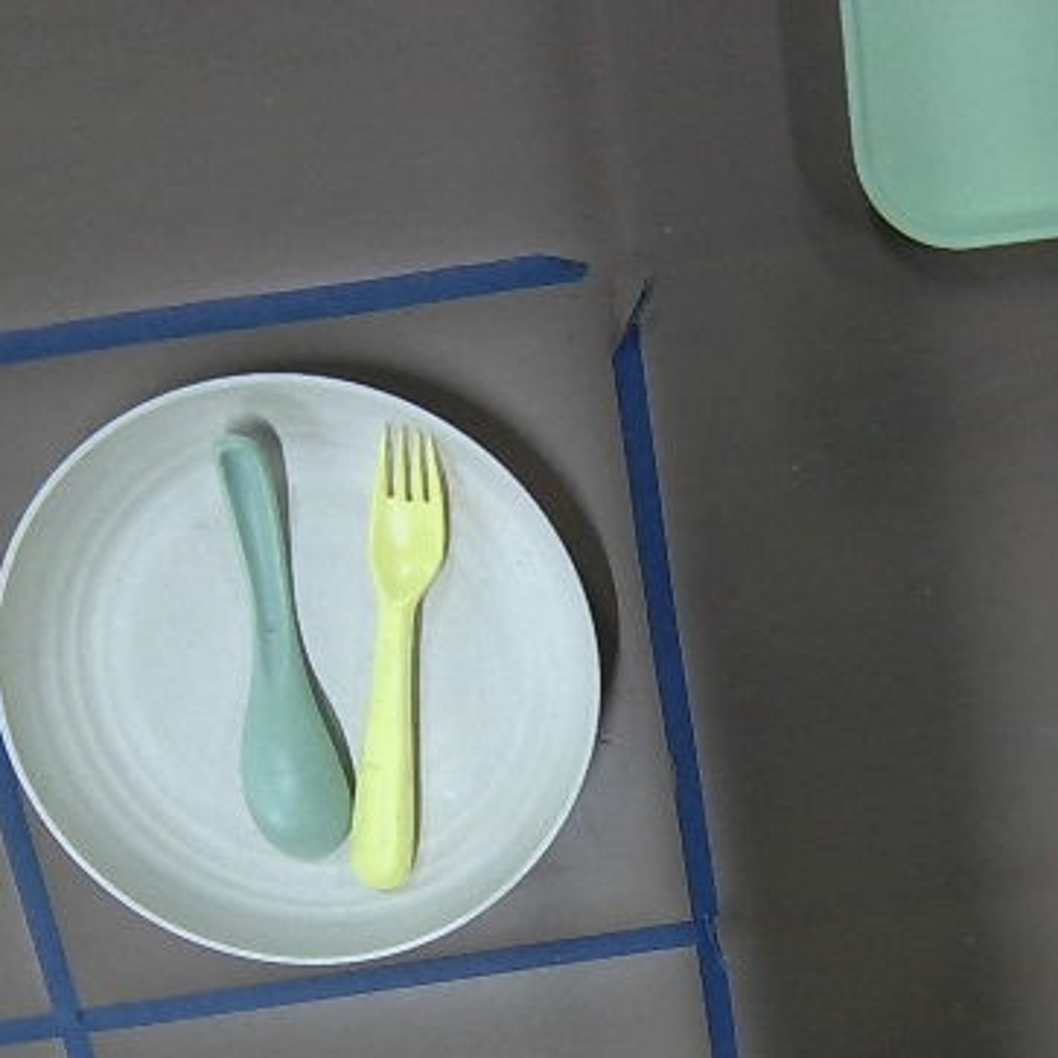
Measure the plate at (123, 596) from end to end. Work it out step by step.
Physical span ≈ 20.1 cm
Endpoints: (76, 451), (511, 885)
Span in pixels = √((511 - 76)² + (885 - 451)²) = 614 px
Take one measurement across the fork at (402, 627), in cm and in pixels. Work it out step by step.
Physical span ≈ 15.9 cm
Endpoints: (386, 888), (415, 428)
Span in pixels = √((415 - 386)² + (888 - 428)²) = 461 px
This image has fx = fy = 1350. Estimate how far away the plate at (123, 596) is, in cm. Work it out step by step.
Depth = focal length × physical span / span in pixels = 1350 × 20.1 / 614 = 44.2 cm
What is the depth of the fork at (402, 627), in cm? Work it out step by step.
Depth = focal length × physical span / span in pixels = 1350 × 15.9 / 461 = 46.6 cm
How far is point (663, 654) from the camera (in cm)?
46.9
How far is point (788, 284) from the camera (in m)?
0.44
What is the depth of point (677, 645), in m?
0.47
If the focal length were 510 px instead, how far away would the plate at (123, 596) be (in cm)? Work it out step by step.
Depth = focal length × physical span / span in pixels = 510 × 20.1 / 614 = 16.7 cm
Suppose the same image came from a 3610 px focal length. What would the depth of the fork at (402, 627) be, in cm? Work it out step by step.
Depth = focal length × physical span / span in pixels = 3610 × 15.9 / 461 = 124.5 cm
